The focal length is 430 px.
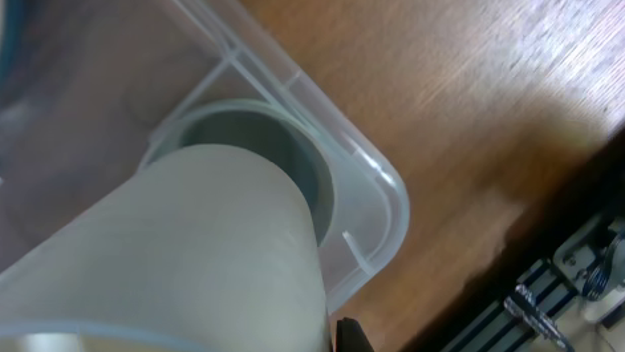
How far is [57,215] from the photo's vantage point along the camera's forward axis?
10.76 inches

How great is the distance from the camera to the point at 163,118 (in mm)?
266

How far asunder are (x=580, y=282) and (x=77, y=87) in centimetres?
37.0

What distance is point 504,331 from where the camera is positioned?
0.33m

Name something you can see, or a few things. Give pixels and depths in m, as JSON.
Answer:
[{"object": "container", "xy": [304, 89], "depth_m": 0.274}]

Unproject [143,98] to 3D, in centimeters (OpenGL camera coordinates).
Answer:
(-10.0, 4.5, -26.2)

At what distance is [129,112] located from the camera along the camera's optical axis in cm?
26.3

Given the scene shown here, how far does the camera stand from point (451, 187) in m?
0.31

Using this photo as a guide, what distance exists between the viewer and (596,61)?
0.30 meters

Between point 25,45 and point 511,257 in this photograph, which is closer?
point 25,45

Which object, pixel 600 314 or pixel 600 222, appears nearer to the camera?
pixel 600 222

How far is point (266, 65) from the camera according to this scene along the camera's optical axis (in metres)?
0.27

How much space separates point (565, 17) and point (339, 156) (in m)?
0.18

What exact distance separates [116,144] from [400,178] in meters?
0.18

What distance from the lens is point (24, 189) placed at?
10.49 inches

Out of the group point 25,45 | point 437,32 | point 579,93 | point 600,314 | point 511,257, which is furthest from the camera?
point 600,314

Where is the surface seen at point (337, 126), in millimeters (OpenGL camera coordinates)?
(17, 32, -283)

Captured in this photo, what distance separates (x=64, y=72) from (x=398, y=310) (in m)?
0.28
